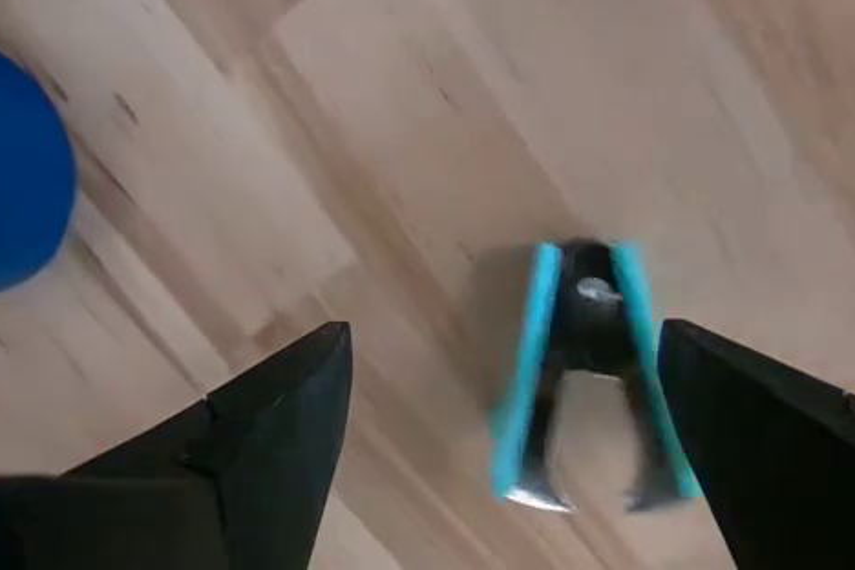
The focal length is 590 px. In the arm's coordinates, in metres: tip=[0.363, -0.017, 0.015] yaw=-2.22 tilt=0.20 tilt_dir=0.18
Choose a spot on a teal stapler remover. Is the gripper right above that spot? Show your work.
Teal stapler remover: at (585, 371)
Where the gripper would land: (519, 323)
Offset right in the picture ≈ 0.013 m
Offset up in the picture ≈ -0.011 m
Picture right, in the arm's axes = (cos(yaw), sin(yaw)) = (cos(-2.22), sin(-2.22)) = (-0.605, -0.797)
Picture up, in the arm's axes = (-sin(yaw), cos(yaw)) = (0.797, -0.605)
Move = offset right · picture right + offset up · picture up = 0.013 · (-0.605, -0.797) + (-0.011) · (0.797, -0.605) = (-0.017, -0.004) m
Target = tip + move = (0.363, -0.017) + (-0.017, -0.004) = (0.346, -0.021) m
Distance to move = √((-0.017)² + (-0.004)²) = 0.017 m
Lined up (within 0.02 m)? 0.017 < 0.02, so yes
